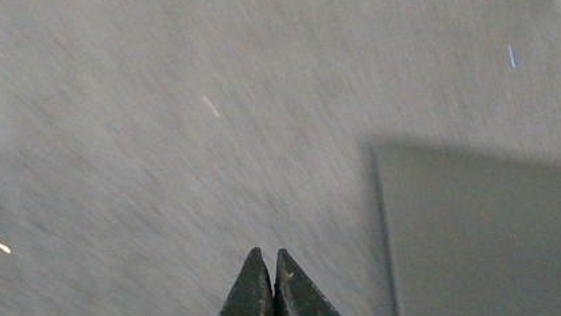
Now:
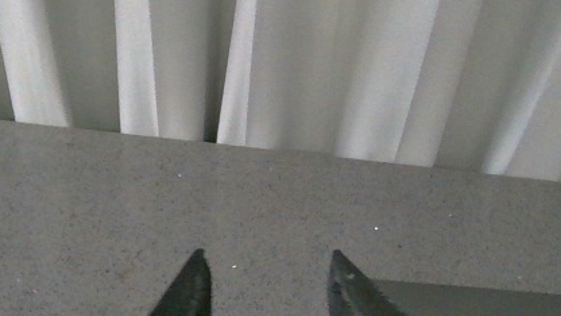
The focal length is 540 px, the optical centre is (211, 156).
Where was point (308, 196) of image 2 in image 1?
[322, 18]
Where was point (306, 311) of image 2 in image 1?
[312, 176]
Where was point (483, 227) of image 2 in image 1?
[554, 74]
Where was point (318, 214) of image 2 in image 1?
[336, 42]
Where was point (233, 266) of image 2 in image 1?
[214, 108]
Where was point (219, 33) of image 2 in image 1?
out of view
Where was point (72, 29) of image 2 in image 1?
out of view
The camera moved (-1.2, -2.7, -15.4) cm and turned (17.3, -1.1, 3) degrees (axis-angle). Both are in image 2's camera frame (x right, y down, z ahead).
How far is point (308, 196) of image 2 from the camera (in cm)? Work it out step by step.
Same point in image 1: (322, 18)
Lens distortion: small
Without the rotation = (322, 18) rotated by (-17.3, 1.1, -3) degrees = (326, 178)
Shift in x = 326 - 308 = 18 px
Pixels from centre = 326 - 211 = 115 px
Depth = (focal length · move right - pixels from centre · move ahead) / shift = (540 · (-1.2) - 115 · (-15.4)) / 18 = (-648 - (-1771)) / 18 = 1123 / 18 = 62.4 cm
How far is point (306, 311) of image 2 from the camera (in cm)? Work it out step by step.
Same point in image 1: (312, 176)
Lens distortion: small
Without the rotation = (312, 176) rotated by (-17.3, 1.1, -3) degrees = (334, 341)
Shift in y = 341 - 311 = 30 px
Pixels from centre = 341 - 156 = 185 px
Depth = (focal length · move down - pixels from centre · move ahead) / shift = (540 · (-2.7) - 185 · (-15.4)) / 30 = (-1458 - (-2849)) / 30 = 1391 / 30 = 46.4 cm
